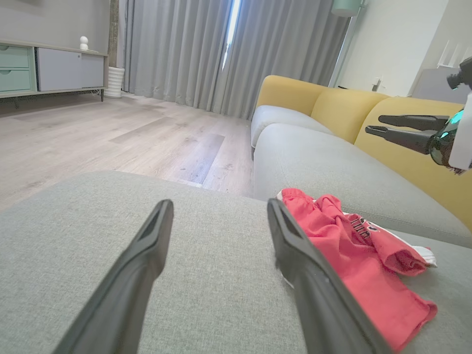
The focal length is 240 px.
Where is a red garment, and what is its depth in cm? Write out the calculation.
Location: (366, 253)
Edges: (325, 195), (423, 324)
Size in pixels = √((423 − 325)² + (324 − 195)²) = 162 px
Physical size ≈ 20.0 cm
Depth = focal length × physical size ÷ size in pixels = 240 × 20.0 ÷ 162 = 29.6 cm
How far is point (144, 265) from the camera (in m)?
0.08
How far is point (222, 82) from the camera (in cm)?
343.5
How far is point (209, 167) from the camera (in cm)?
154.6
